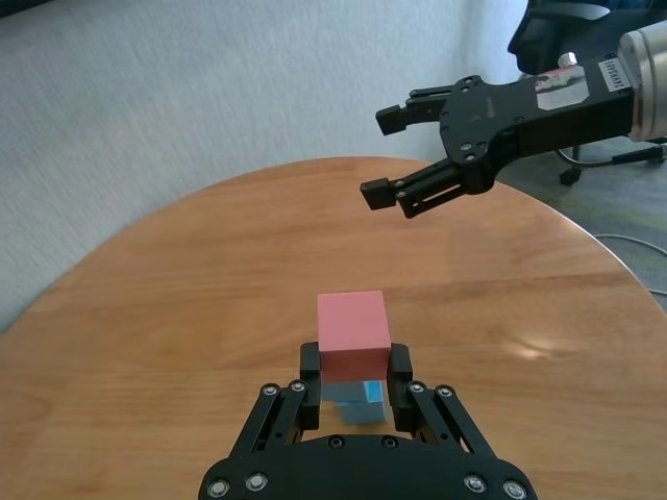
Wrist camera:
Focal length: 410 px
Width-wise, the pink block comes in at 30 mm.
